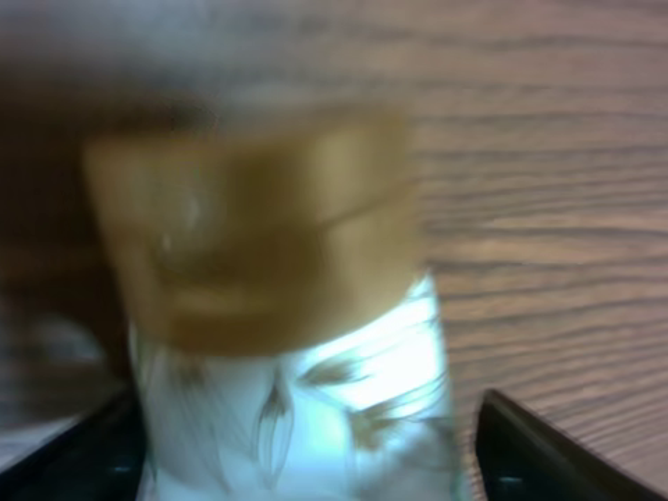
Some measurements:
Depth estimate for point (212, 135), please.
[1] 376 mm
[2] 91 mm
[3] 235 mm
[4] 146 mm
[2]
If you stretched a string from point (6, 215) straight to point (105, 409), how long would it be?
[1] 40 mm
[2] 86 mm
[3] 19 mm
[4] 9 mm
[1]
Taking depth into account, what's the distance between point (252, 391) and point (491, 150)?
[1] 88 mm
[2] 49 mm
[3] 28 mm
[1]
